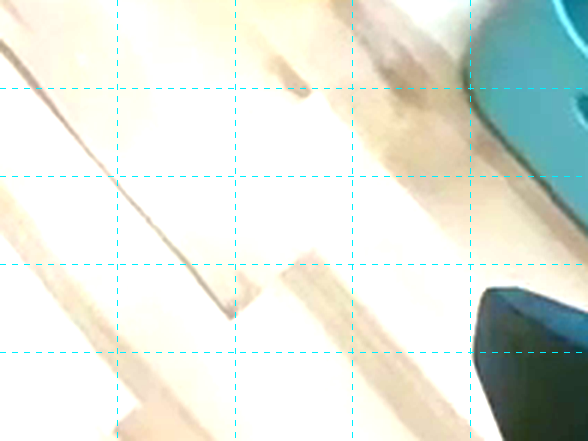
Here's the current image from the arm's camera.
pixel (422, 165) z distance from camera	14.5 in
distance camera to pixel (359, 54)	14.6 in
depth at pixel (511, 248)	14.7 in
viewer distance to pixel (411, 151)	14.5 in
